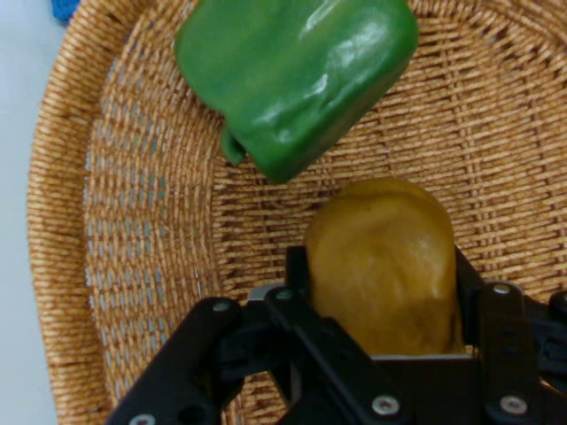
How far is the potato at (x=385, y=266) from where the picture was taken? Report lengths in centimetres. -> 16cm
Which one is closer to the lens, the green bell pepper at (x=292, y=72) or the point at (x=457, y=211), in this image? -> the green bell pepper at (x=292, y=72)
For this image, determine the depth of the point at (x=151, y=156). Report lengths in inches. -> 9in
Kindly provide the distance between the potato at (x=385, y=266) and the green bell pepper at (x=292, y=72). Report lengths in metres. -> 0.07m
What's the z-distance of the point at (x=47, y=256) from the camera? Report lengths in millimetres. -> 201mm
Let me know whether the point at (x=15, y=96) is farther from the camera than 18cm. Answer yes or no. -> yes
